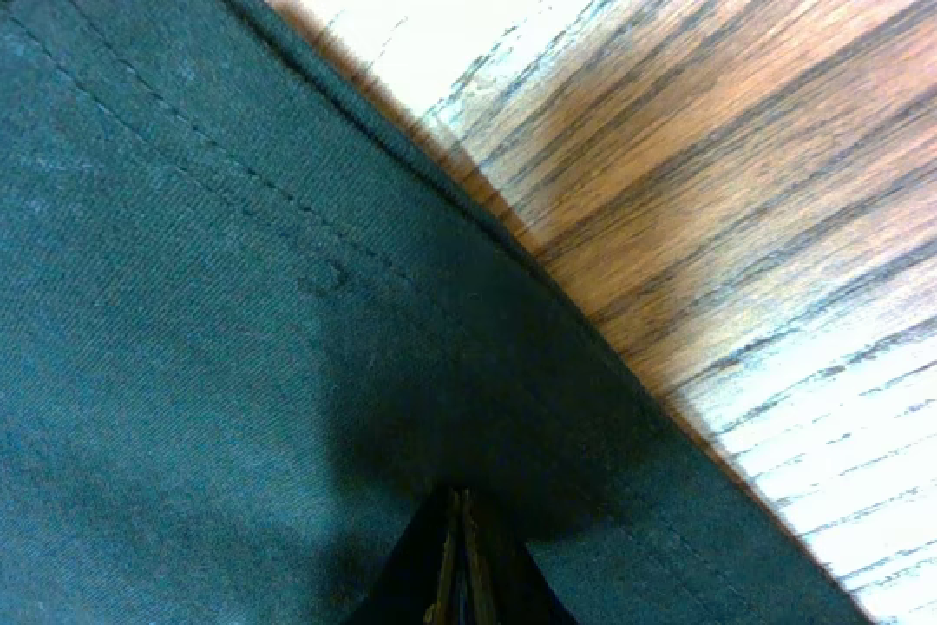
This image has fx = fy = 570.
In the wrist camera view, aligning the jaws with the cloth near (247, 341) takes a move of 3.2 cm left and 3.2 cm up.
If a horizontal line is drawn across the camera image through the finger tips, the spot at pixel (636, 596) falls below it.
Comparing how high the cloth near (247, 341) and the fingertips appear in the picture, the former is higher.
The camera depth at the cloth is 8.5 cm.
